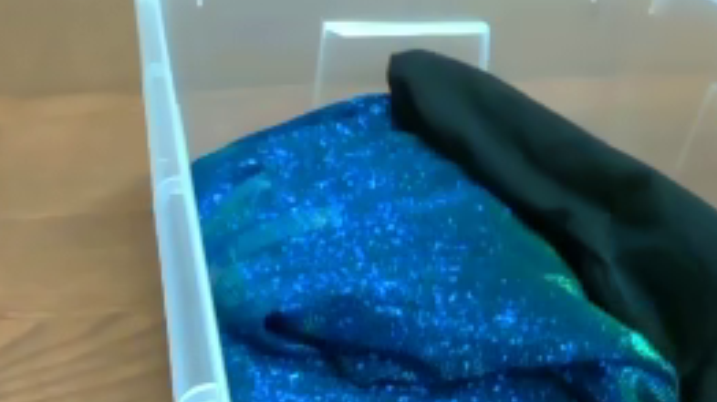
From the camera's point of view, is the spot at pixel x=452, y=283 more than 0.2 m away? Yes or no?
Yes
